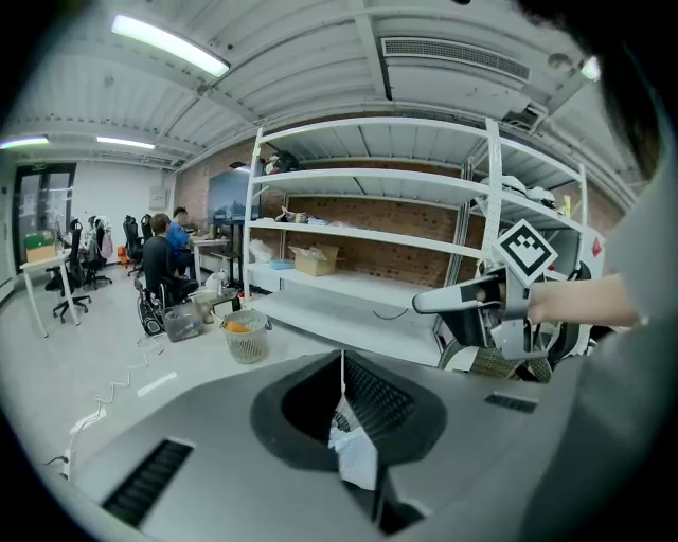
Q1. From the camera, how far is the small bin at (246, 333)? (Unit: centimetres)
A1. It's 92.4 centimetres away.

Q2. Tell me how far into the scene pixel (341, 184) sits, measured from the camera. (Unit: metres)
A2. The depth is 1.299 metres.

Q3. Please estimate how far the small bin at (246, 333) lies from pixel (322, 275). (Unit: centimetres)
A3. roughly 75.5 centimetres

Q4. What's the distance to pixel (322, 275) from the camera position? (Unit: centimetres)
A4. The camera is 139.5 centimetres from pixel (322, 275).

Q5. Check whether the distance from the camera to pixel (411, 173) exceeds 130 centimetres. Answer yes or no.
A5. No

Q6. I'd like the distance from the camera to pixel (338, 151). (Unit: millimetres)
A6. About 1431 millimetres.

